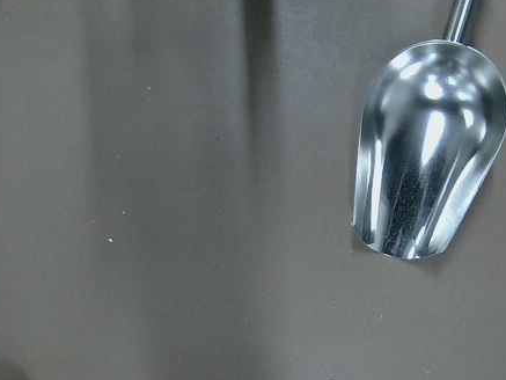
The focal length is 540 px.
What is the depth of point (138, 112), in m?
0.408
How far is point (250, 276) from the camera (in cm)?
40.7
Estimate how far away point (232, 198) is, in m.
0.407
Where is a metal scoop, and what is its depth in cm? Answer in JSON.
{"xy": [426, 145], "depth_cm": 37.4}
